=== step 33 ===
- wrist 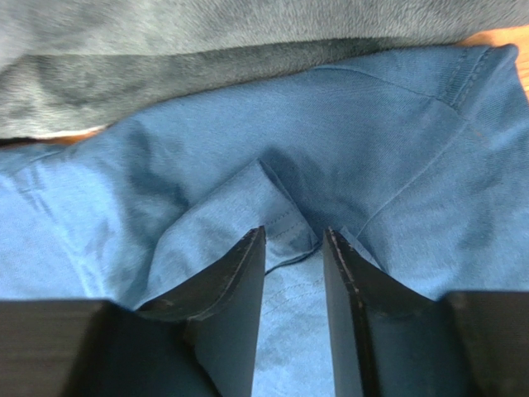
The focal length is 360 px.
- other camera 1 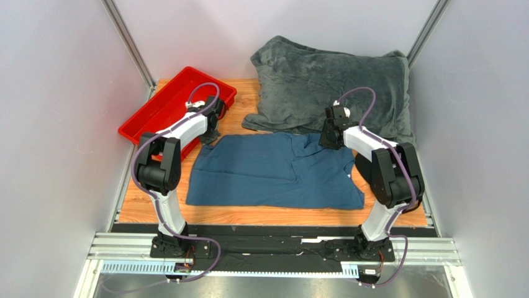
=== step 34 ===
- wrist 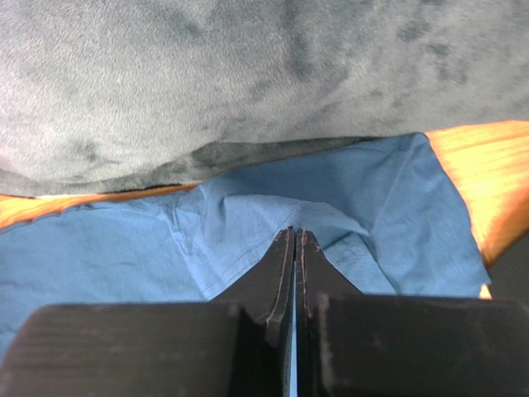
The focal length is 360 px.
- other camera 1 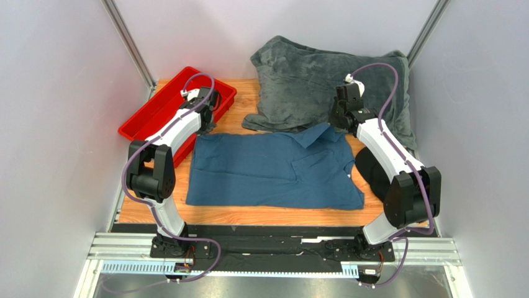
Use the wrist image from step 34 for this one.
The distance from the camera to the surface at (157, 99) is 21.3 cm.
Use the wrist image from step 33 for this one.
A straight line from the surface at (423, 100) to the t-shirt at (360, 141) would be 2.8 cm long.
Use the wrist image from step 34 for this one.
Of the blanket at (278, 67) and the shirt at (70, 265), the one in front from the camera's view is the blanket.
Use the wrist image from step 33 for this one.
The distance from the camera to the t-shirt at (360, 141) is 14.0 cm.
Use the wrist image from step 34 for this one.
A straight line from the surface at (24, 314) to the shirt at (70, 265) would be 8.6 cm long.
